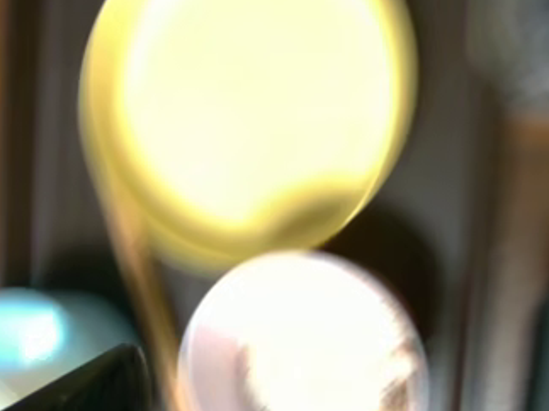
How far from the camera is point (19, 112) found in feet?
1.25

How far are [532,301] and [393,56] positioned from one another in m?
0.14

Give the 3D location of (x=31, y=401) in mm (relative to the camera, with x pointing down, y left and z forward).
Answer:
(25, 31, 78)

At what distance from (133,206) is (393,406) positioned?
0.586ft

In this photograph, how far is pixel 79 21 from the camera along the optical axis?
35.4 centimetres

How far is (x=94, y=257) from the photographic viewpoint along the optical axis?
1.191ft

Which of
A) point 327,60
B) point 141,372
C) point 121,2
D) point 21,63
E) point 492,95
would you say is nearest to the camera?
point 141,372

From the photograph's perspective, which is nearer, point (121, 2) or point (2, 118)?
point (121, 2)

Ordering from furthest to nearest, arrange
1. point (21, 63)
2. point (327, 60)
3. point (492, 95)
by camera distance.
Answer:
point (21, 63) → point (327, 60) → point (492, 95)

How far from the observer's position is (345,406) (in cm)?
28.5

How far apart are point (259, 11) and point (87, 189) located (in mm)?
153

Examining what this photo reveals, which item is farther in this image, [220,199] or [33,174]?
[33,174]

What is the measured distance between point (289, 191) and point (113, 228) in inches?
4.69

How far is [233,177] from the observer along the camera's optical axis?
1.033 ft

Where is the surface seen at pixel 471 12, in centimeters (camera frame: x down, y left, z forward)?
(-9.4, -9.6, 25.4)

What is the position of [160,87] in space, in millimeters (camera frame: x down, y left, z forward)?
(-67, 62, 327)

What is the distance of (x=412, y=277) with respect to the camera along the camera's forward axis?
278mm

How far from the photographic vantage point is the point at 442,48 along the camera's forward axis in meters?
0.26

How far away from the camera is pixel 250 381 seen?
0.31 m

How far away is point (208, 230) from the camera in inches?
12.66

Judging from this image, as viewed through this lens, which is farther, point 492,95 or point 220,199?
point 220,199

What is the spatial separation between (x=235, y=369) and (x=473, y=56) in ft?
0.67

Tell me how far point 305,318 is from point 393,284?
4.9cm
